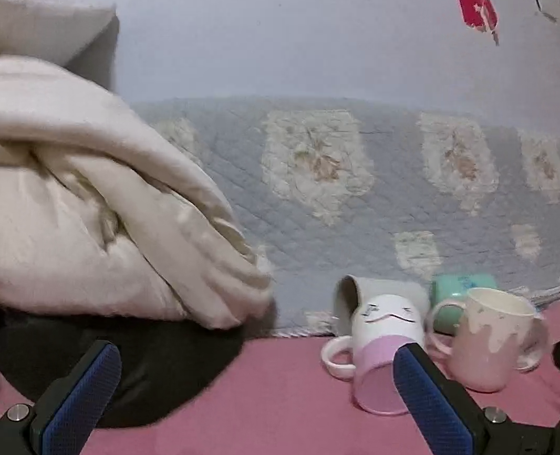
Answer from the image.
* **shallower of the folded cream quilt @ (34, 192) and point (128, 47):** the folded cream quilt @ (34, 192)
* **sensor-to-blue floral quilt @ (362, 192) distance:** 21 inches
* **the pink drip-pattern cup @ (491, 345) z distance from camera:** 10 inches
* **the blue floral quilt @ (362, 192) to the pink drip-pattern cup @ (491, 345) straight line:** 13 inches
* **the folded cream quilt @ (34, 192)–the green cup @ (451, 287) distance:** 19 inches
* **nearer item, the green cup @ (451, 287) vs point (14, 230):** point (14, 230)
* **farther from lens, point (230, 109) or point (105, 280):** point (230, 109)
